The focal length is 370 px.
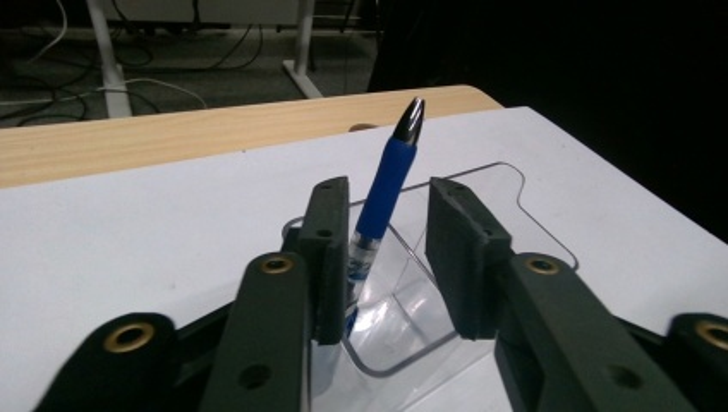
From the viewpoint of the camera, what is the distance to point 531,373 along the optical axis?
0.07 m

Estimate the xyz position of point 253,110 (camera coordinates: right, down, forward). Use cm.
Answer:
(-11.6, -10.0, 38.7)

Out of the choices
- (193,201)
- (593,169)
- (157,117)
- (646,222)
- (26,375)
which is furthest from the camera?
(593,169)

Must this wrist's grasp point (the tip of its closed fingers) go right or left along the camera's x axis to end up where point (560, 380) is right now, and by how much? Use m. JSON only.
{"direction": "right", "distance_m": 0.018}

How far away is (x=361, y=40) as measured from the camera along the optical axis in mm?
2233

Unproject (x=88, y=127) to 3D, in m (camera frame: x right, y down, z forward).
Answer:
(-0.236, -0.067, 0.316)

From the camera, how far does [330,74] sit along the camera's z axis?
5.993 ft

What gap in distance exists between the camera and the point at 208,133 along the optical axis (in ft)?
1.13

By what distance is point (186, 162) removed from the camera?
0.937 ft

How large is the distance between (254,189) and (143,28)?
1.79 metres

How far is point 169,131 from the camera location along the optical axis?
1.098 ft

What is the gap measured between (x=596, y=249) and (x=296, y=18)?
154.9cm

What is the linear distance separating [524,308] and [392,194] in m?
0.08

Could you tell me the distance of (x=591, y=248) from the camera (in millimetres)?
323

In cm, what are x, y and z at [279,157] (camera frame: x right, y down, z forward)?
(-7.2, -4.1, 31.4)

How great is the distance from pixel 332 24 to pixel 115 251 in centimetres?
225.4

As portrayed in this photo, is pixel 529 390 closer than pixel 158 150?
Yes

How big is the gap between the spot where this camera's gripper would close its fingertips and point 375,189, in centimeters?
3.2

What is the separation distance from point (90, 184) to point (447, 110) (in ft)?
1.27

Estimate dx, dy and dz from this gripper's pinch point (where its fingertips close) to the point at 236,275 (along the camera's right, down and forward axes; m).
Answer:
(-0.088, 0.040, 0.115)

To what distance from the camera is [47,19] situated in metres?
1.44

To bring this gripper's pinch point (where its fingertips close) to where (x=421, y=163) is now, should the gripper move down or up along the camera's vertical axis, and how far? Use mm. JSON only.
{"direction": "up", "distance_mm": 42}

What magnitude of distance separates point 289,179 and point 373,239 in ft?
0.56

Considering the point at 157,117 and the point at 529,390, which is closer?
the point at 529,390

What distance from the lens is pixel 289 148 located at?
32.6 centimetres

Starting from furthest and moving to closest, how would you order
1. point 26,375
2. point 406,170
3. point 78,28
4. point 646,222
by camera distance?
1. point 78,28
2. point 646,222
3. point 26,375
4. point 406,170
